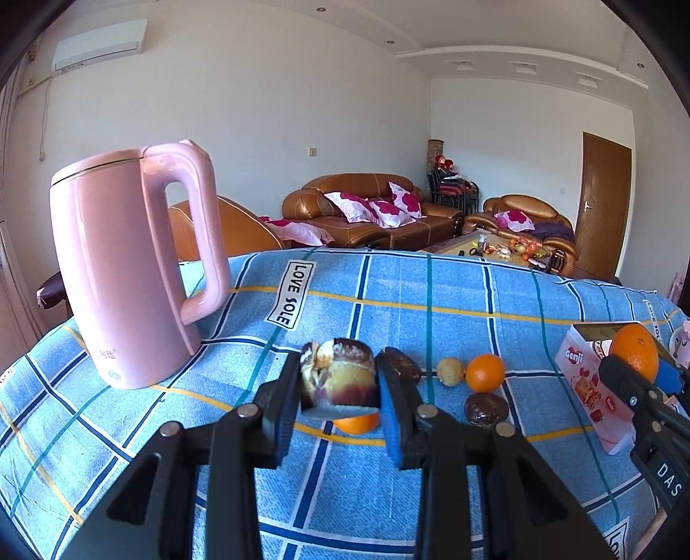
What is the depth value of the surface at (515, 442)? Approximately 53 mm
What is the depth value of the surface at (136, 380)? Approximately 189 mm
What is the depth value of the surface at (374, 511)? Approximately 116 mm
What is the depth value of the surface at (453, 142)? Approximately 3491 mm
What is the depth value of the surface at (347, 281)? Approximately 306 mm
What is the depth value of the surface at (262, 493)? Approximately 122 mm
